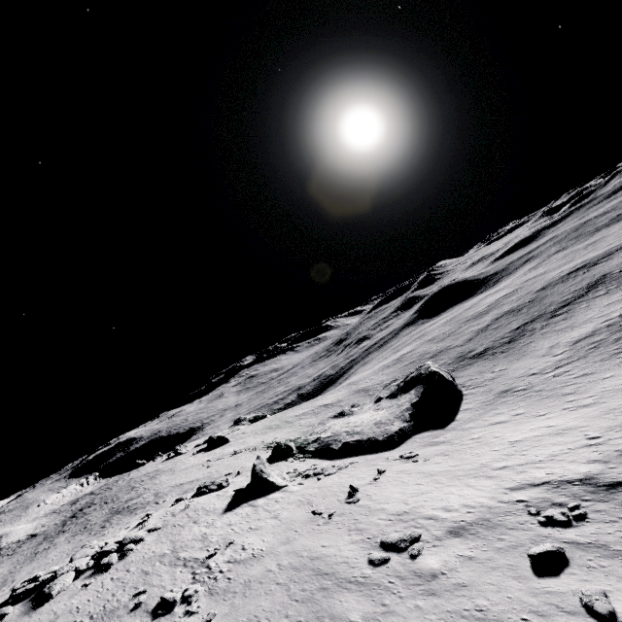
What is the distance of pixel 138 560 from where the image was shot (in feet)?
66.9

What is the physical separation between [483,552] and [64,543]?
50.9 meters

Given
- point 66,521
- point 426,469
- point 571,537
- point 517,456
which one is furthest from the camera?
point 66,521

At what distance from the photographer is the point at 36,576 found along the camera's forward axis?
1986cm

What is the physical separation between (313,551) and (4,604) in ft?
65.7

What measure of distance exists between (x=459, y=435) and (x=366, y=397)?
37062 mm

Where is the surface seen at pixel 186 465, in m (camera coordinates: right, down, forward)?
(-23.01, 28.39, 57.31)

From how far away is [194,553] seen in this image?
64.7 ft

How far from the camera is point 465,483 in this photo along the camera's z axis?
65.4 ft

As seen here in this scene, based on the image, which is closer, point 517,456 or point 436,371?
point 517,456

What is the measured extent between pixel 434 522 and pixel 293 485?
1474 cm

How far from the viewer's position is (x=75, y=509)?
64625 mm

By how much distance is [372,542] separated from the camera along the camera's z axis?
16.4m

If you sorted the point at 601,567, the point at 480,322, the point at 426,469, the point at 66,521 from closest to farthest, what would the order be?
1. the point at 601,567
2. the point at 426,469
3. the point at 66,521
4. the point at 480,322

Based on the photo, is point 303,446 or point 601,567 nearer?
point 601,567

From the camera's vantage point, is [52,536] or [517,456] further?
[52,536]

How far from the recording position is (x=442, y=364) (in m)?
63.5

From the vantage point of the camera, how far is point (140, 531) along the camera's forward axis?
2550 centimetres

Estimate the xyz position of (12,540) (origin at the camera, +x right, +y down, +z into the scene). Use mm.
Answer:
(-59008, 45383, 61406)

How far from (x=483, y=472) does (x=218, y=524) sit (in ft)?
62.6

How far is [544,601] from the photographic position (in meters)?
10.6

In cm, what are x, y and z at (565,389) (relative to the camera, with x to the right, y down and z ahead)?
(2453, 755, 3002)

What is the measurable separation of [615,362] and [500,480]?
2200cm
